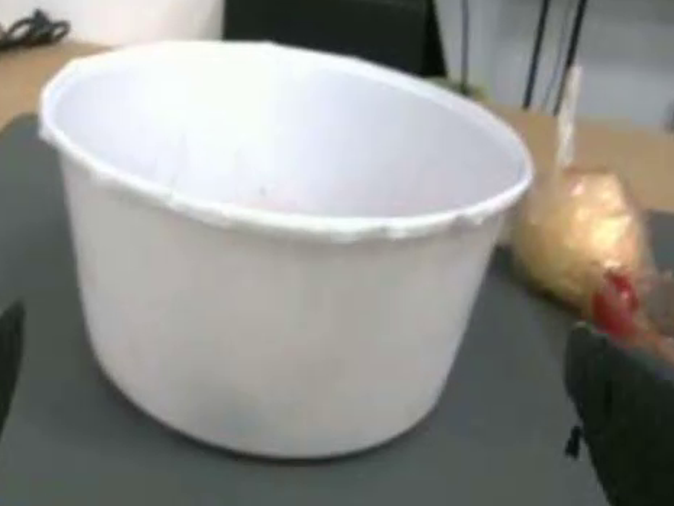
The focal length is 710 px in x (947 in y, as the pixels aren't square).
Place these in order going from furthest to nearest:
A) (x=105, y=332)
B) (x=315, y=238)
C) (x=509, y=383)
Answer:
(x=509, y=383) > (x=105, y=332) > (x=315, y=238)

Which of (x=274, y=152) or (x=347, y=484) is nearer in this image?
(x=347, y=484)

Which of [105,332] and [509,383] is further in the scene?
[509,383]

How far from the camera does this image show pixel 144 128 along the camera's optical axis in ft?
1.37

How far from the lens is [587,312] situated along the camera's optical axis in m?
0.46

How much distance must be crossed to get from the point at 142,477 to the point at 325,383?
85mm

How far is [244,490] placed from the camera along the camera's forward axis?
302 millimetres

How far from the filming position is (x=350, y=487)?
316 mm

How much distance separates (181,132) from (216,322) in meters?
0.18

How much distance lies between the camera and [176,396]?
30.2cm

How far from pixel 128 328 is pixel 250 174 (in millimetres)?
172

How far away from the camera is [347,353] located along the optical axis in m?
0.29

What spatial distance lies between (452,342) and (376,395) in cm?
4.6

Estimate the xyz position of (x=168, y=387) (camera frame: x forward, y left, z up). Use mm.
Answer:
(301, 73, -44)

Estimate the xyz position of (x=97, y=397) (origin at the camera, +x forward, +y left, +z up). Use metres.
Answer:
(0.329, 0.115, -0.052)

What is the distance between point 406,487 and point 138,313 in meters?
0.13

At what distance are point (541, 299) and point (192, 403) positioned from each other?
264 millimetres

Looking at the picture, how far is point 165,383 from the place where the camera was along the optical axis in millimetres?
300

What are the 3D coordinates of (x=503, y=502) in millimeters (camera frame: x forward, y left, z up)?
(324, -74, -84)

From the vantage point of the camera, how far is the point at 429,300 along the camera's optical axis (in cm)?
30.5

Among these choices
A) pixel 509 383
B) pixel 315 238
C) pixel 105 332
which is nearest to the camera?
pixel 315 238

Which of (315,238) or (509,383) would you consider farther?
(509,383)

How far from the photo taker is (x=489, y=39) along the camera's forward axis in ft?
10.24
